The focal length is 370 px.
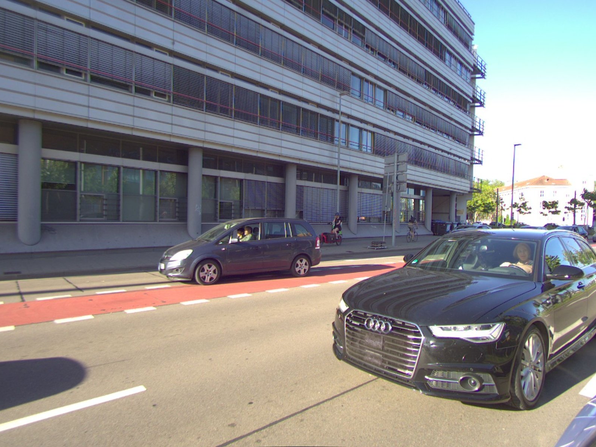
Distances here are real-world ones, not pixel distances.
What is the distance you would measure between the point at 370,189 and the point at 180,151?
15.0 metres

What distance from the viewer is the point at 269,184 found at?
20.1 m

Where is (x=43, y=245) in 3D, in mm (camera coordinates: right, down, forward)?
(-8388, 707, 12297)

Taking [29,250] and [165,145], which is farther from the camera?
[165,145]

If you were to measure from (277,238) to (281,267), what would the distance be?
764 mm

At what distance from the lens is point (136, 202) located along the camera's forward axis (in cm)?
1534

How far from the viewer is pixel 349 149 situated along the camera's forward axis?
2335 cm

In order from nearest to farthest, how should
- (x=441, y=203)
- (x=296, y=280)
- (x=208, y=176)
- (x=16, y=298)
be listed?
(x=16, y=298) < (x=296, y=280) < (x=208, y=176) < (x=441, y=203)

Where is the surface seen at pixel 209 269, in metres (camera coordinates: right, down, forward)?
(-2.11, 1.07, 8.94)

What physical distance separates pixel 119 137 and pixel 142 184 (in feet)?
6.65

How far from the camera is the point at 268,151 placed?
61.0ft

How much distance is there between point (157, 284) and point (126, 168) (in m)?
8.20

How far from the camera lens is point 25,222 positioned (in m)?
12.0

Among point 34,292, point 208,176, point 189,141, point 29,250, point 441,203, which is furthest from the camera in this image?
point 441,203

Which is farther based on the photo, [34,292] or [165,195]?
[165,195]

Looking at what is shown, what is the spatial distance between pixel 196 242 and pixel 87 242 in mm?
6280

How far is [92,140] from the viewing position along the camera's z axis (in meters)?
14.1

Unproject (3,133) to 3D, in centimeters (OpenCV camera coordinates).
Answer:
(-961, -284, 1215)

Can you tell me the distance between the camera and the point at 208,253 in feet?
29.4

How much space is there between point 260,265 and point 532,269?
681 centimetres

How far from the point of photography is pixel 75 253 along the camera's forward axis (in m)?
12.9

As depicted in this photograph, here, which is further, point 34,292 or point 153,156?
point 153,156

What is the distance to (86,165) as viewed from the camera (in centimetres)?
1410
